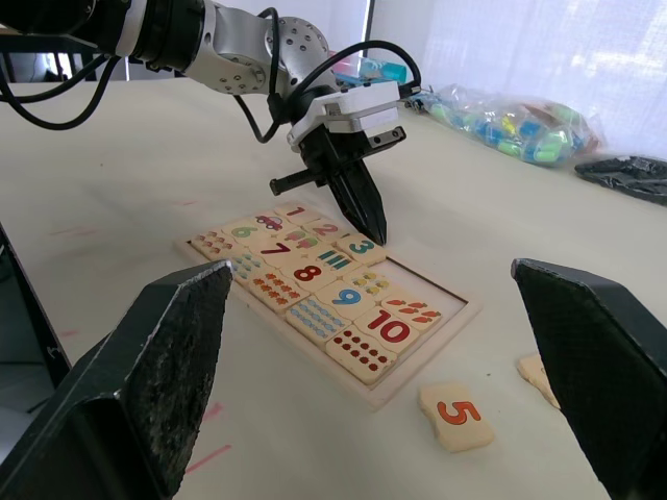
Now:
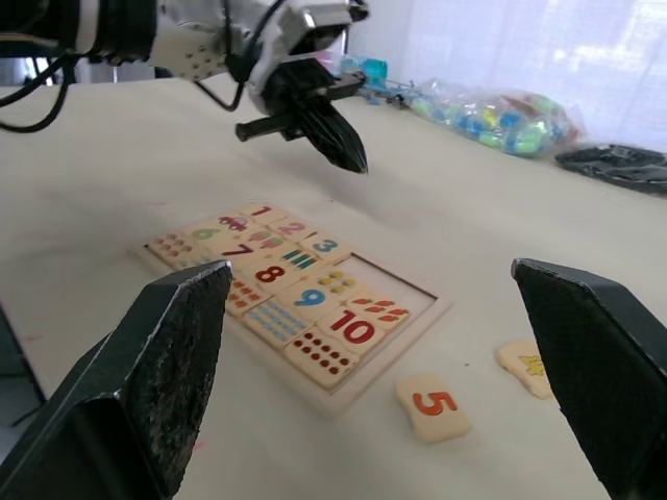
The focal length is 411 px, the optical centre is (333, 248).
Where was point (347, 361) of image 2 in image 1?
[385, 359]
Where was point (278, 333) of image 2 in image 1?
[319, 330]
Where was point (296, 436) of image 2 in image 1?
[342, 427]
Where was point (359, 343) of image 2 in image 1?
[395, 342]
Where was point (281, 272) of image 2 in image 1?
[318, 271]
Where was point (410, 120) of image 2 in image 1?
[429, 125]
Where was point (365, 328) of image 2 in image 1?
[400, 328]
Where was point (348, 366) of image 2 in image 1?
[386, 363]
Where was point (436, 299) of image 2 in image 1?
[466, 303]
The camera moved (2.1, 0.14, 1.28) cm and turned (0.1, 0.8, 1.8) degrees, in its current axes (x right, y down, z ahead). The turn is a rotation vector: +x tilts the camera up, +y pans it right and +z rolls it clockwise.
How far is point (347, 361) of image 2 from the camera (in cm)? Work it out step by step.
In image 1: (385, 359)
Lens distortion: small
Without the rotation = (385, 359) rotated by (-0.1, -0.8, -1.8) degrees = (383, 358)
Shift in x = 383 - 347 = 36 px
Pixels from centre = 383 - 333 = 50 px
Depth = (focal length · move right - pixels from centre · move ahead) / shift = (411 · 2.1 - 50 · 1.28) / 36 = (863.1 - 64) / 36 = 799.1 / 36 = 22.2 cm
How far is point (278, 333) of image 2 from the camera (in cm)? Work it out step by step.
In image 1: (319, 330)
Lens distortion: small
Without the rotation = (319, 330) rotated by (-0.1, -0.8, -1.8) degrees = (316, 331)
Shift in x = 316 - 278 = 38 px
Pixels from centre = 316 - 333 = -17 px
Depth = (focal length · move right - pixels from centre · move ahead) / shift = (411 · 2.1 - (-17) · 1.28) / 38 = (863.1 - (-21.76)) / 38 = 884.86 / 38 = 23.3 cm
